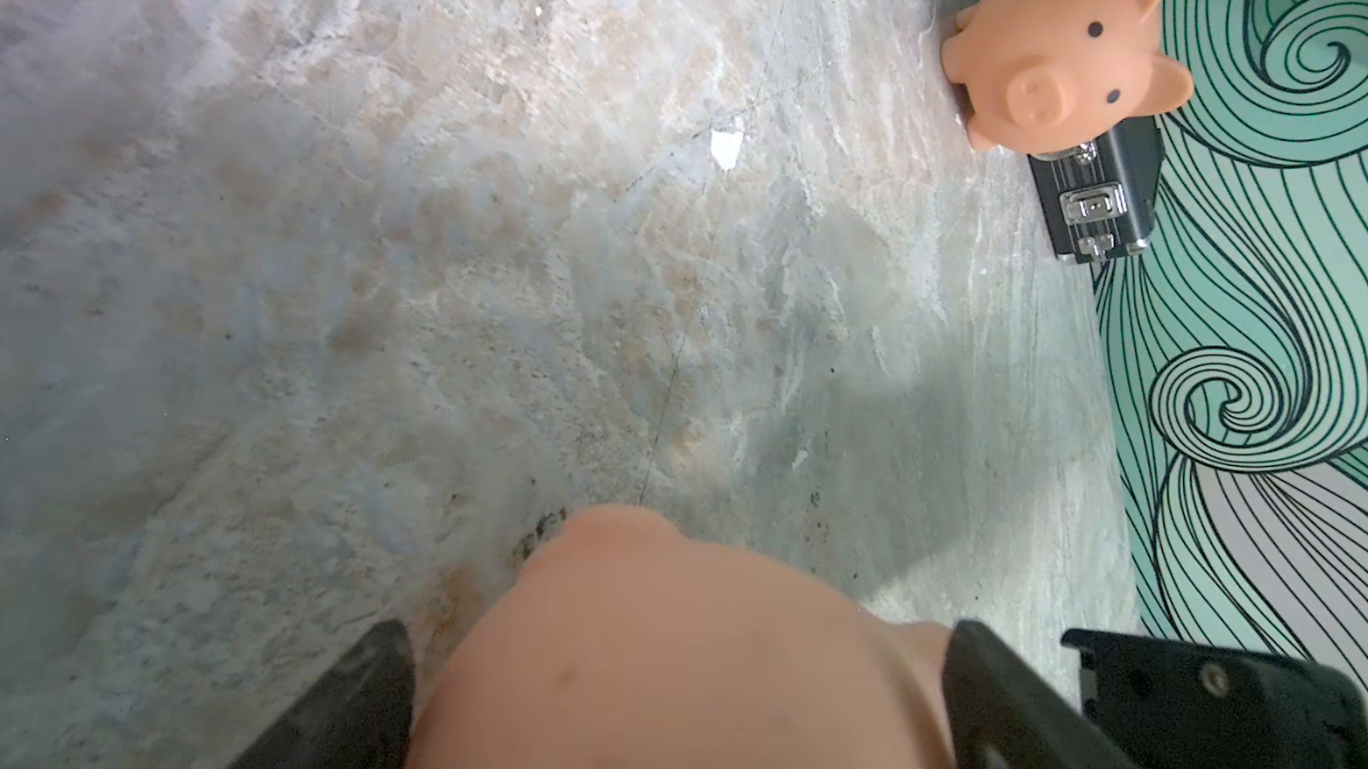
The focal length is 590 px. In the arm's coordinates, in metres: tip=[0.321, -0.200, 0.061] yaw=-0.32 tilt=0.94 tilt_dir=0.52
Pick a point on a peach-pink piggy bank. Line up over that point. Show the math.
Peach-pink piggy bank: pixel (1059, 63)
Going straight down, the gripper lands at: (507, 577)
Gap right in the image ≈ 0.291 m
Gap up in the image ≈ 0.212 m
Image right, in the arm's axes = (cos(yaw), sin(yaw)) = (cos(-0.32), sin(-0.32)) = (0.949, -0.315)
Image up, in the arm's axes = (-sin(yaw), cos(yaw)) = (0.315, 0.949)
Move = gap right × image right + gap up × image up = 0.291 × (0.949, -0.315) + 0.212 × (0.315, 0.949) = (0.343, 0.110) m
New position = tip + move = (0.321, -0.200) + (0.343, 0.110) = (0.664, -0.090) m
Length of the move = √(0.343² + 0.110²) = 0.360 m
Already lined up (within 0.02 m)? 0.360 ≥ 0.02, so no
